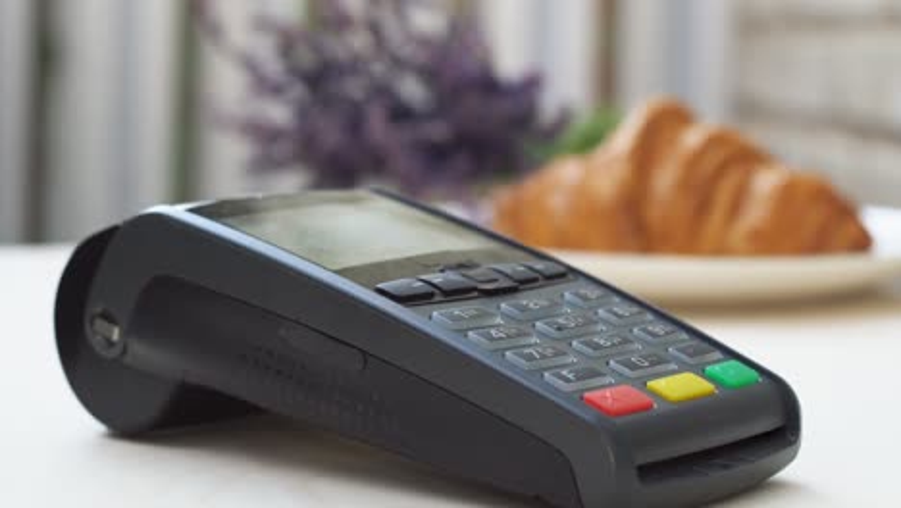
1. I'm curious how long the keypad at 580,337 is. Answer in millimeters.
82 millimeters
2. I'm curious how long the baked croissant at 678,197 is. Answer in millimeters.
127 millimeters
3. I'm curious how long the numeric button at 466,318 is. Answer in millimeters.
15 millimeters
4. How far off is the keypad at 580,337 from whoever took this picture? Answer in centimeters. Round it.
52 centimeters
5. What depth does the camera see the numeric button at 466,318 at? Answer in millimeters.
515 millimeters
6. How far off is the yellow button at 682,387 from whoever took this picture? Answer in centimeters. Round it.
50 centimeters
